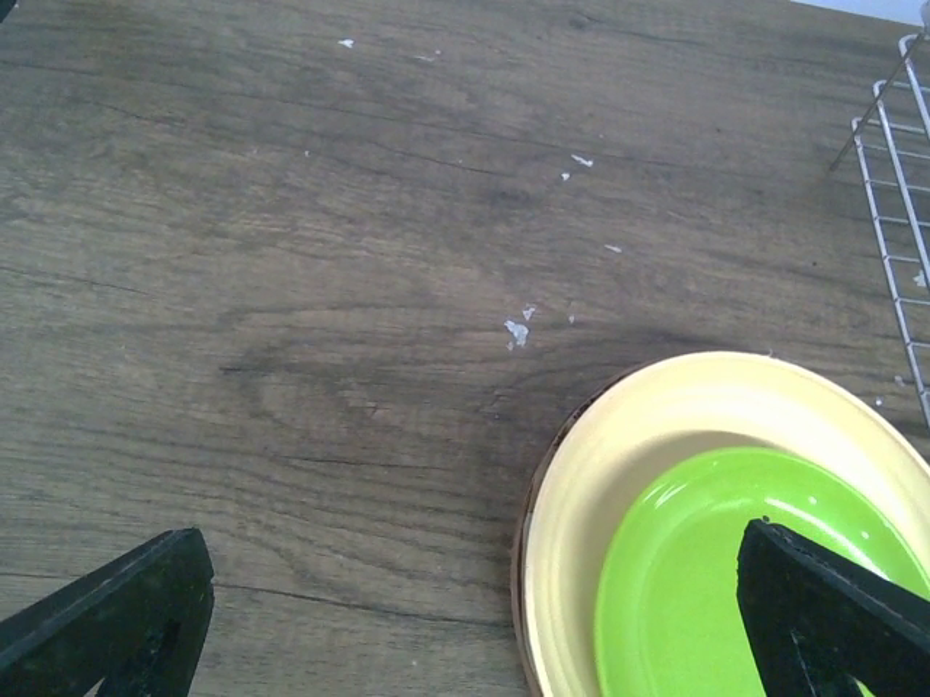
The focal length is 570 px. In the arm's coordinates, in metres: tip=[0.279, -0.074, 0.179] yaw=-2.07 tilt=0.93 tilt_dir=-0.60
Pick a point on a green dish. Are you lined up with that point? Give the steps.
Green dish: pixel (670, 635)
Spot straight below the gripper: (422, 617)
Error right in the picture ≈ 0.096 m
Error up in the picture ≈ -0.008 m
Picture right, in the arm's axes = (cos(yaw), sin(yaw)) = (cos(-2.07), sin(-2.07)) = (-0.479, -0.878)
Picture up, in the arm's axes = (-sin(yaw), cos(yaw)) = (0.878, -0.479)
Move = error right × picture right + error up × picture up = 0.096 × (-0.479, -0.878) + (-0.008) × (0.878, -0.479) = (-0.053, -0.080) m
New position = tip + move = (0.279, -0.074) + (-0.053, -0.080) = (0.226, -0.154) m
Length of the move = √((-0.053)² + (-0.080)²) = 0.096 m
Lined up (within 0.02 m)? 0.096 ≥ 0.02, so no
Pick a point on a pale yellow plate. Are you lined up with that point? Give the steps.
Pale yellow plate: pixel (683, 407)
Spot straight below the gripper: (422, 617)
Error right in the picture ≈ 0.111 m
Error up in the picture ≈ 0.083 m
Picture right, in the arm's axes = (cos(yaw), sin(yaw)) = (cos(-2.07), sin(-2.07)) = (-0.479, -0.878)
Picture up, in the arm's axes = (-sin(yaw), cos(yaw)) = (0.878, -0.479)
Move = error right × picture right + error up × picture up = 0.111 × (-0.479, -0.878) + 0.083 × (0.878, -0.479) = (0.020, -0.137) m
New position = tip + move = (0.279, -0.074) + (0.020, -0.137) = (0.299, -0.211) m
Length of the move = √(0.020² + (-0.137)²) = 0.138 m
Lined up (within 0.02 m)? 0.138 ≥ 0.02, so no
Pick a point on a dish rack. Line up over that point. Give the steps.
Dish rack: pixel (890, 138)
Spot straight below the gripper: (422, 617)
Error right in the picture ≈ 0.284 m
Error up in the picture ≈ 0.271 m
Picture right, in the arm's axes = (cos(yaw), sin(yaw)) = (cos(-2.07), sin(-2.07)) = (-0.479, -0.878)
Picture up, in the arm's axes = (-sin(yaw), cos(yaw)) = (0.878, -0.479)
Move = error right × picture right + error up × picture up = 0.284 × (-0.479, -0.878) + 0.271 × (0.878, -0.479) = (0.102, -0.379) m
New position = tip + move = (0.279, -0.074) + (0.102, -0.379) = (0.381, -0.453) m
Length of the move = √(0.102² + (-0.379)²) = 0.392 m
Lined up already (within 0.02 m)? 0.392 ≥ 0.02, so no
